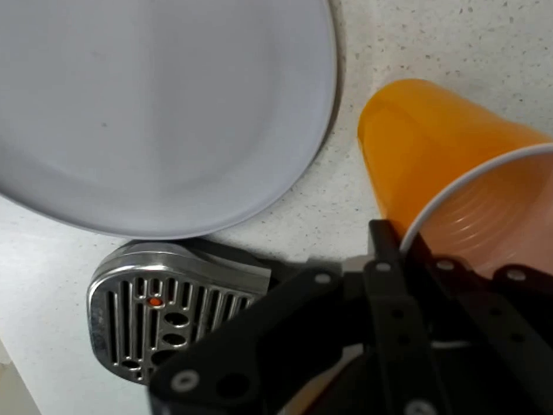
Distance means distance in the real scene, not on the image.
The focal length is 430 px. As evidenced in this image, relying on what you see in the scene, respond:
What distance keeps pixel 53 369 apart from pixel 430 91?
0.497m

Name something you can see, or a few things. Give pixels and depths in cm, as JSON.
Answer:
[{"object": "orange cup", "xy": [433, 136], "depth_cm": 15.6}]

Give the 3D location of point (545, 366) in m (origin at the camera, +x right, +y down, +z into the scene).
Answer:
(0.049, 0.029, 0.074)

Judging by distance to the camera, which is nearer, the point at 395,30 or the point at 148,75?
the point at 395,30

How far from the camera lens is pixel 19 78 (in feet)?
0.894

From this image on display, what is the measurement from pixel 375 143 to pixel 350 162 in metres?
0.088

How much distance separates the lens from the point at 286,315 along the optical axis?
105 mm

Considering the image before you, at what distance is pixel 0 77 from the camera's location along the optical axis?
27.2 centimetres

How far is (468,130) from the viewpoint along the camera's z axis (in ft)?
0.481

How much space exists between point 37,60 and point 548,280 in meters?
0.283

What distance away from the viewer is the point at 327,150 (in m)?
0.284

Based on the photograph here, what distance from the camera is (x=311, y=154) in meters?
0.273

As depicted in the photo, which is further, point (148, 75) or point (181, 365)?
point (148, 75)

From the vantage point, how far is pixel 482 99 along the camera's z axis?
25.2 cm

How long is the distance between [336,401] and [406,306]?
0.096 feet

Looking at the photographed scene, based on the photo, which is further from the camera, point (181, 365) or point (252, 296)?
point (252, 296)

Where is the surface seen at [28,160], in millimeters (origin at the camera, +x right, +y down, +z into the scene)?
(-164, -31, 301)

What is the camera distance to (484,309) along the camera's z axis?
95 mm
